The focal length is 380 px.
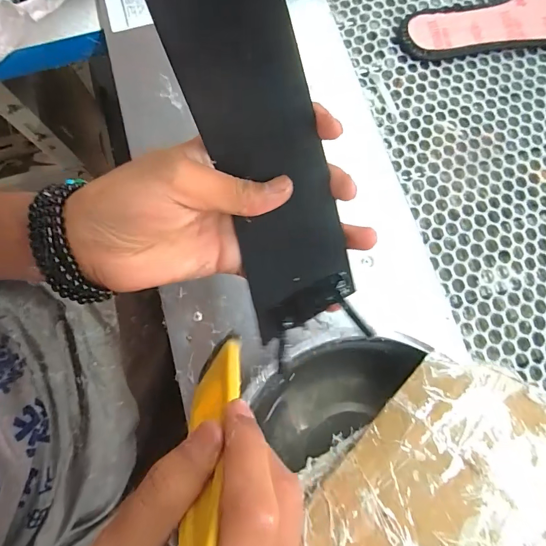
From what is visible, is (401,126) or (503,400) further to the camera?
(401,126)

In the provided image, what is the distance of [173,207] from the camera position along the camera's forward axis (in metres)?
0.180

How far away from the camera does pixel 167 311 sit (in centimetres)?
32.9

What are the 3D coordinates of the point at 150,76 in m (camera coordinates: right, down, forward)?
(-0.128, -0.204, 0.359)

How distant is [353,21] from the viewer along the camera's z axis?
416 millimetres

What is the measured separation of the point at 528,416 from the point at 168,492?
23.8 cm

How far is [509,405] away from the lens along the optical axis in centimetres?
27.0

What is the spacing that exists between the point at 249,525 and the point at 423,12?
0.510 meters

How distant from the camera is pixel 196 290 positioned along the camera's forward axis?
0.335 meters

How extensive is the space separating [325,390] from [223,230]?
172 millimetres

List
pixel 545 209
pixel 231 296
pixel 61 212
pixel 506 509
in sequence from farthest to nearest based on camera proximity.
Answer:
1. pixel 545 209
2. pixel 231 296
3. pixel 506 509
4. pixel 61 212

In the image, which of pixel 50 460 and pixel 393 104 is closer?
pixel 50 460

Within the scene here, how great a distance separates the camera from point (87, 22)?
0.366 m

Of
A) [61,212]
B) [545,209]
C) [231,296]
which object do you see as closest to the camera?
[61,212]

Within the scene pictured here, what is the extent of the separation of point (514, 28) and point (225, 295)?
17.33 inches

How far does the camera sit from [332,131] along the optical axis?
0.187m

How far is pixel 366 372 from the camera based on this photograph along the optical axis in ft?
1.071

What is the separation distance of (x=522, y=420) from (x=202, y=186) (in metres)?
0.253

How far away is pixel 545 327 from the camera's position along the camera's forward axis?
0.376 meters

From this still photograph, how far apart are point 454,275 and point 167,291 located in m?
0.272

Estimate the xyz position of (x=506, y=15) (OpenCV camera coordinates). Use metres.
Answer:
(0.263, -0.296, 0.417)

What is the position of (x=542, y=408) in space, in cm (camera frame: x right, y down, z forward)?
(17.4, 8.6, 27.3)

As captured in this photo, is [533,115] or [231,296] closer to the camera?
[231,296]
